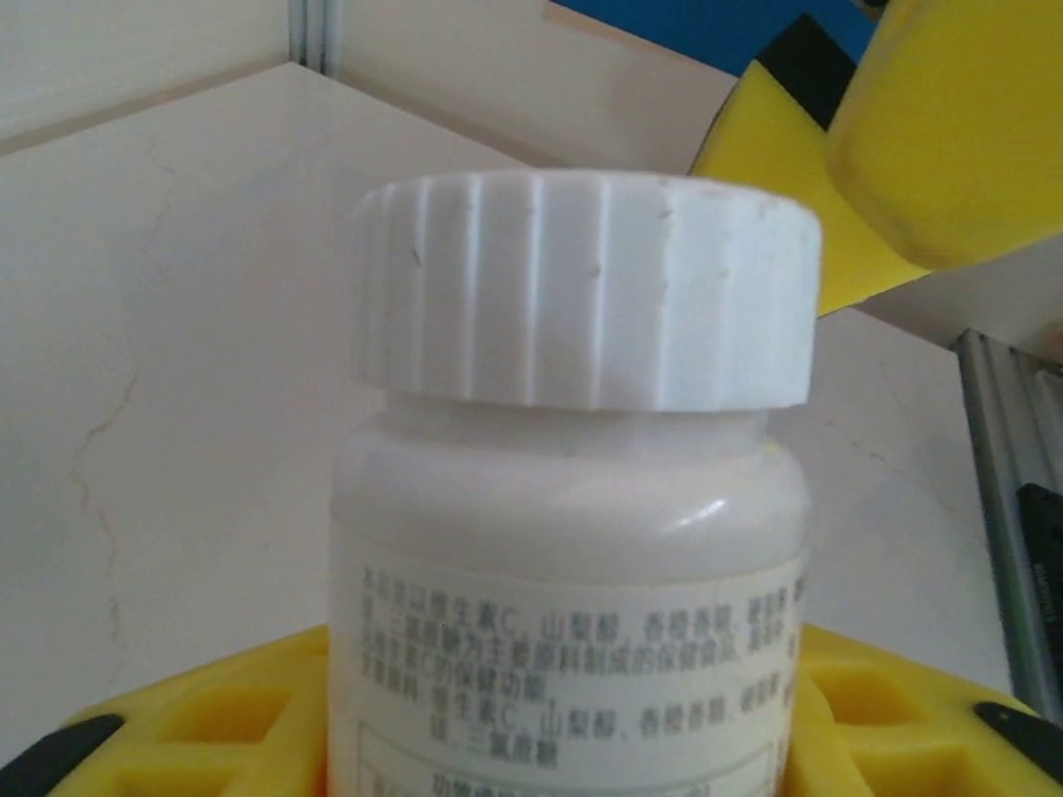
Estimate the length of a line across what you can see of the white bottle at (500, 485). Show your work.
Real size ≈ 4.3 cm
Edges: (335, 478), (806, 500)
Size in pixels = sqrt((806 - 335)^2 + (500 - 478)^2) = 472 px
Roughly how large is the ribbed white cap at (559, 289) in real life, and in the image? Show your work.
Real size ≈ 4.1 cm
Edges: (359, 284), (815, 296)
Size in pixels = sqrt((815 - 359)^2 + (296 - 284)^2) = 456 px
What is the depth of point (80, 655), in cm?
24.6
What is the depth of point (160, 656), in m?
0.25
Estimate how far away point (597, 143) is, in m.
0.65
